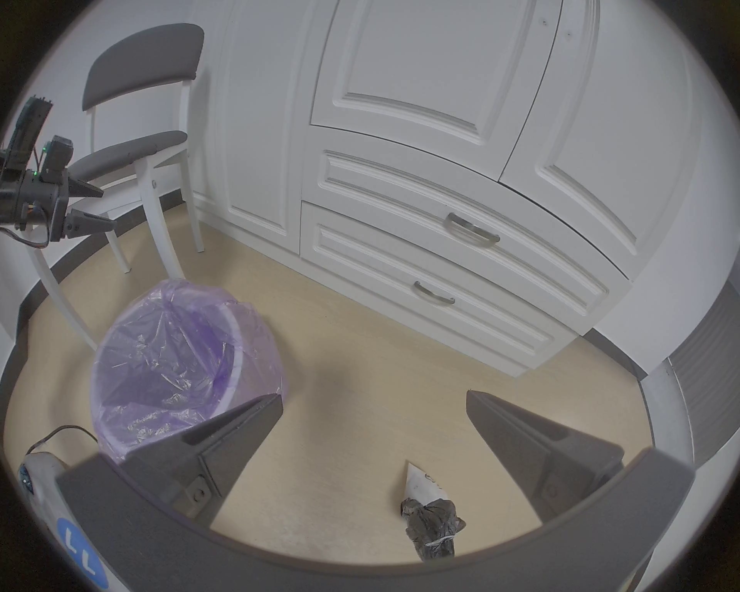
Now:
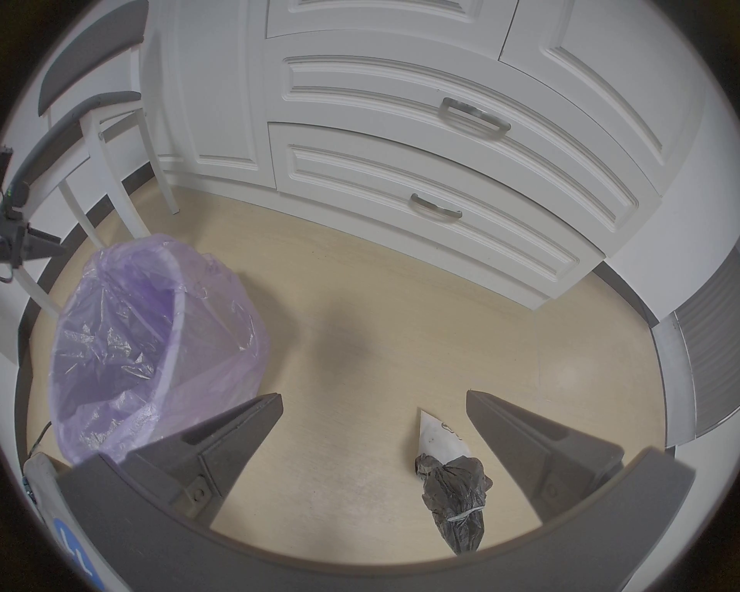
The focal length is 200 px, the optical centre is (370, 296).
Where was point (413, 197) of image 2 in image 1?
[415, 284]
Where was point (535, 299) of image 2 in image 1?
[516, 368]
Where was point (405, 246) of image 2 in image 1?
[405, 319]
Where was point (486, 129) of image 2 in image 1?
[480, 239]
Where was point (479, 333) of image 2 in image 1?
[463, 399]
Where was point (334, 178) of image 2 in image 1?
[352, 258]
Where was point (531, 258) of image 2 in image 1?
[511, 336]
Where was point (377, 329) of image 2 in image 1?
[376, 391]
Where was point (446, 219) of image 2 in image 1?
[441, 303]
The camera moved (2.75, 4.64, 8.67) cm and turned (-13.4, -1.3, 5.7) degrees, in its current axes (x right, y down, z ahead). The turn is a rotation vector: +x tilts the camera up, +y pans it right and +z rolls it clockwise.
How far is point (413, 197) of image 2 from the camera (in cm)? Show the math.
In image 1: (415, 284)
Lens distortion: too large to triangulate
Depth by eye ≈ 36.6 cm
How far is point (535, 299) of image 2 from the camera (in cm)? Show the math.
In image 1: (516, 368)
Lens distortion: too large to triangulate
Depth by eye ≈ 45.6 cm
